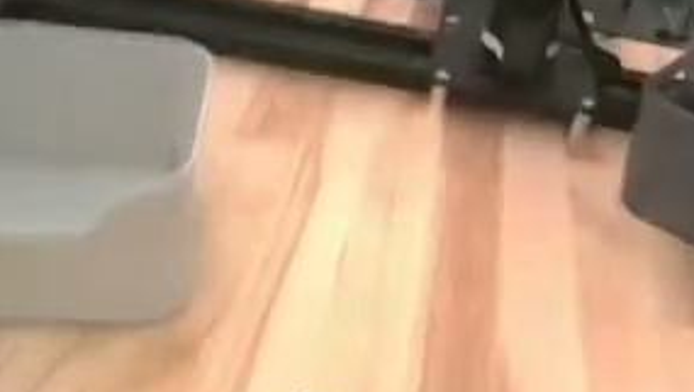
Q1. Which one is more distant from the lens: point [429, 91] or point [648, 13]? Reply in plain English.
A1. Point [648, 13] is further.

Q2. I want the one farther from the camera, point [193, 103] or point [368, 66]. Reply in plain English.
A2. It would be point [368, 66].

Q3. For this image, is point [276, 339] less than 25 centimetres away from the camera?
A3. no

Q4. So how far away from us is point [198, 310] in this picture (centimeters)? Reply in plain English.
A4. I'd say 38.8 centimetres.

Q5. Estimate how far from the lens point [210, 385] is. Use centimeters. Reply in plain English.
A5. It's about 34.9 centimetres away.

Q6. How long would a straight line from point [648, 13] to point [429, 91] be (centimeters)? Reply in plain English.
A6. About 257.8 centimetres, straight-line.

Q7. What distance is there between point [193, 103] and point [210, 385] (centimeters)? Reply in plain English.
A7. About 14.7 centimetres, straight-line.

